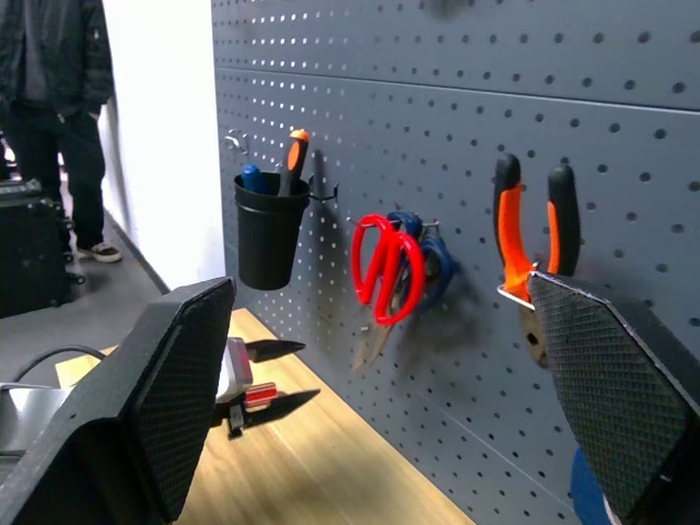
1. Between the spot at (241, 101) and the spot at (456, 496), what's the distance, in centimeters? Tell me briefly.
About 57.1 centimetres apart.
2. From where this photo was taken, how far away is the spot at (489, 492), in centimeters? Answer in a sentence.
The depth is 41.4 centimetres.
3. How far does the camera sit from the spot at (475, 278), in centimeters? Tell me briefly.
Depth: 35.6 centimetres.
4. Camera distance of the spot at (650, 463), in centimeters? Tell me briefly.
6.5 centimetres from the camera.
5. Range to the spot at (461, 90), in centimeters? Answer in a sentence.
It's 32.9 centimetres away.
